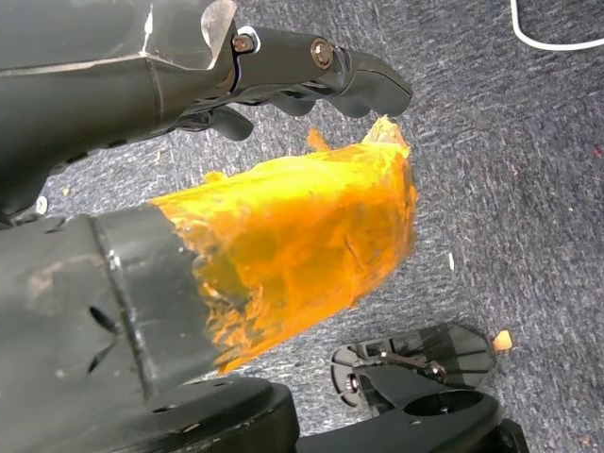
Query: For pixel (225, 160) and pixel (461, 100), which is farther from the camera?
Result: pixel (225, 160)
Query: Is pixel (321, 372) less than 50 centimetres from the camera? (Y/N)
Result: N
Query: please estimate depth for pixel (133, 192)
Result: 88.2 centimetres
Query: What distance is pixel (441, 296) from the camera at?
Result: 58.1 centimetres
Query: What's the distance to pixel (596, 388) from the camera position?
Result: 49.6 centimetres
Query: How far off is pixel (550, 302) from whoever took this picture?
Result: 52.3 centimetres
